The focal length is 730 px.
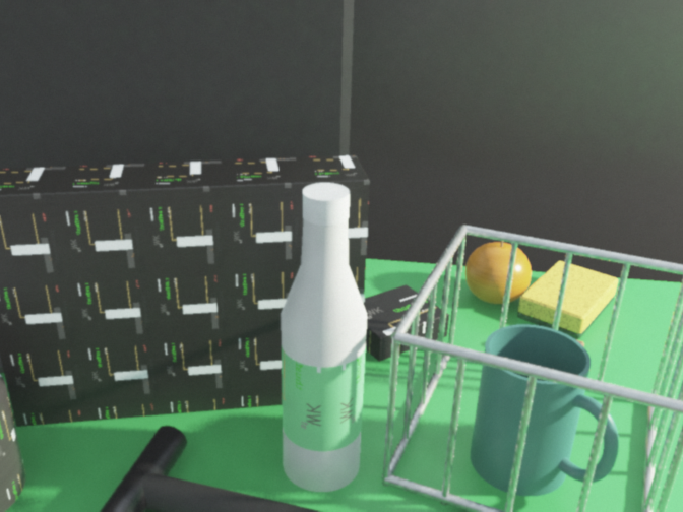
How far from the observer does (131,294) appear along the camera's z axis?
55.8 centimetres

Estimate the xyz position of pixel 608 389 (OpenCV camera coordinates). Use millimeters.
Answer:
(161, 81, 445)

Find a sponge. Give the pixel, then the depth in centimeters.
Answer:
[577, 302], 75.2 centimeters

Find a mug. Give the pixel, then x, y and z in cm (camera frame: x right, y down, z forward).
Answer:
(545,416), at (14.2, 11.2, 51.3)

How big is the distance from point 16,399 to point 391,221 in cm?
75.4

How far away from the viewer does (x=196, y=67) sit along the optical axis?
633 mm

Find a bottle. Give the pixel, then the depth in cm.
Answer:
[323, 350], 48.6 cm

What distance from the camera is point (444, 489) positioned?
0.531 meters

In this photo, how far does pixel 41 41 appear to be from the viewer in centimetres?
60.7

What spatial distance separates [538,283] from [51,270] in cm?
49.4

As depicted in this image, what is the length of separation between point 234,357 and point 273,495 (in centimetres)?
11.9

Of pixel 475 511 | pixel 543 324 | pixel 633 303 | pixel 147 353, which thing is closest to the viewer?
pixel 475 511

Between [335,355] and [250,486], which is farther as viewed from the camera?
[250,486]

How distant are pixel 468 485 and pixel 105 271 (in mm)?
320

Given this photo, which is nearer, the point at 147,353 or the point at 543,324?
the point at 147,353

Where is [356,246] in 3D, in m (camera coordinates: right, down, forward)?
(0.011, -0.008, 0.572)

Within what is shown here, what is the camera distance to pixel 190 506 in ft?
1.649

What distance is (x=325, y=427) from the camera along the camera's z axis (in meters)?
0.516

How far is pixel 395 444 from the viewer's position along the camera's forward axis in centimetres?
59.4

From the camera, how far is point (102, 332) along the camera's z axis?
1.866 ft
